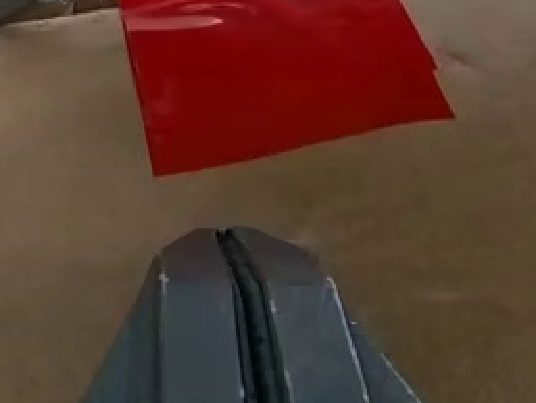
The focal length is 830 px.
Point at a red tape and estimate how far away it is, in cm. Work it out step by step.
Location: (297, 51)
Endpoints: (135, 84), (413, 27)
Span in pixels = √((413 − 135)² + (84 − 27)²) = 284 px
Physical span ≈ 4.8 cm
Depth = focal length × physical span ÷ span in pixels = 830 × 4.8 ÷ 284 = 14.0 cm
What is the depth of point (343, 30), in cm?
13.9
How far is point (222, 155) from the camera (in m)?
0.123
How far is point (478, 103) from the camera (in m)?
0.127
